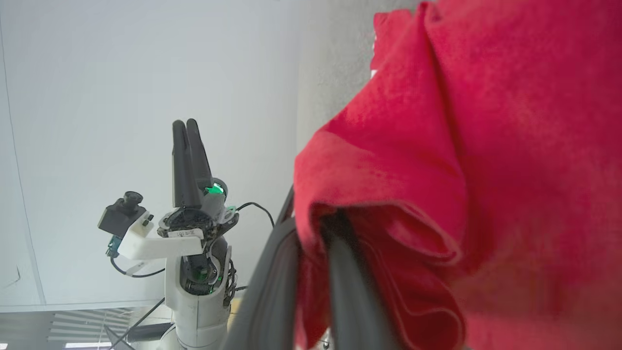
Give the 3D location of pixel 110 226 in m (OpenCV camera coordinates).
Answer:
(-0.216, 0.059, 0.252)

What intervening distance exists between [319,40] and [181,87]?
1.344 feet

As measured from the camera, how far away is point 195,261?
0.924ft

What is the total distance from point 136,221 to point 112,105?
1.623 feet

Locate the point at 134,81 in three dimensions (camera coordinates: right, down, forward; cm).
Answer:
(-43.9, -22.6, 58.2)

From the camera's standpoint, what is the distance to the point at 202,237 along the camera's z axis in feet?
0.80

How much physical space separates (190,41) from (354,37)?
0.51 metres

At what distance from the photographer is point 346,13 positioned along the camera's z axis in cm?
28.1

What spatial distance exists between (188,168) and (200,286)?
155 mm

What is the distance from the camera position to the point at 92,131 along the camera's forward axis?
1.916ft

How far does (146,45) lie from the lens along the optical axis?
22.53 inches

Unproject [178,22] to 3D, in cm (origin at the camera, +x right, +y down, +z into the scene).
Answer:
(-32.8, -37.3, 57.8)

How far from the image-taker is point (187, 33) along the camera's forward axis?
58.6cm

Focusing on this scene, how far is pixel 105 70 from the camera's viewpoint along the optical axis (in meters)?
0.56

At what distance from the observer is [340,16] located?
0.30 metres

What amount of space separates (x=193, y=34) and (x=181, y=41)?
34mm

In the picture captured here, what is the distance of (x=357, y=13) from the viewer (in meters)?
0.26
